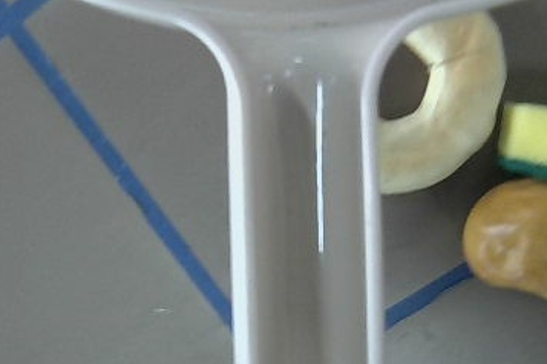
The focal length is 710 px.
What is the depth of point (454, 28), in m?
0.29
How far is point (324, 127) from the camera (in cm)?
14.6
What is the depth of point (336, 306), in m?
0.15
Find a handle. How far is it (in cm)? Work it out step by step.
Pixel: (302, 103)
Edge pixels: (235, 334), (382, 330)
Size in the image = √((382 − 235)² + (334 − 330)²) = 147 px
Actual size ≈ 3.0 cm
Distance = focal length × actual size ÷ size in the image = 710 × 3.0 ÷ 147 = 14.5 cm
